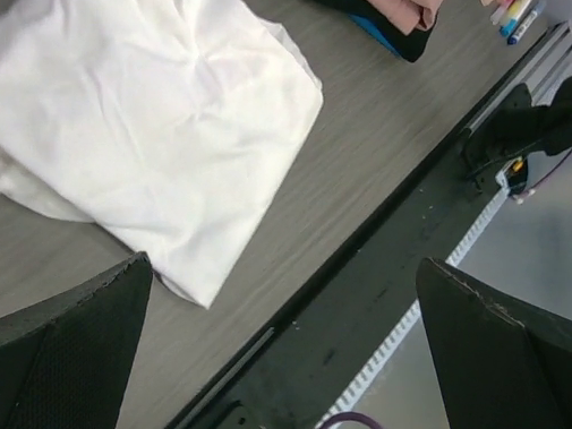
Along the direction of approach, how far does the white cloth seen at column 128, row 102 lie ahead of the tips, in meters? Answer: 0.168 meters.
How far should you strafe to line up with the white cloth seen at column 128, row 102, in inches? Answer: Left 4.3 inches.
